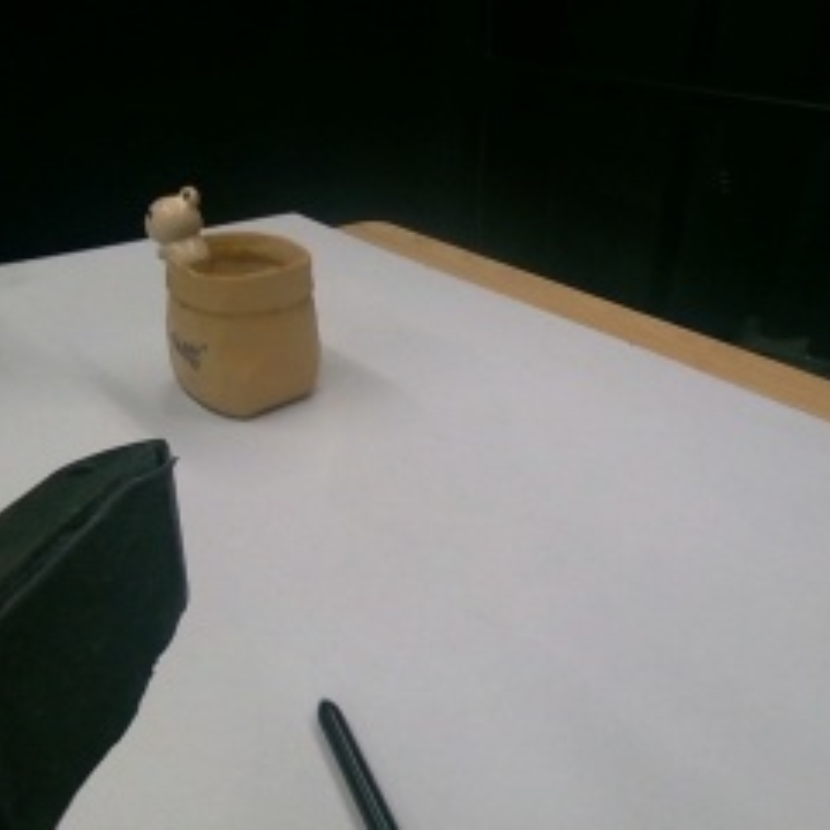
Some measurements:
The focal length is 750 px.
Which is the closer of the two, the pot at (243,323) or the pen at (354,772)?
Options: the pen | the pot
the pen
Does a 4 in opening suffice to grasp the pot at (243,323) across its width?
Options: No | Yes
Yes
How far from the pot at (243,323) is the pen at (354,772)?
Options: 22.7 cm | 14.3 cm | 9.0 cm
22.7 cm
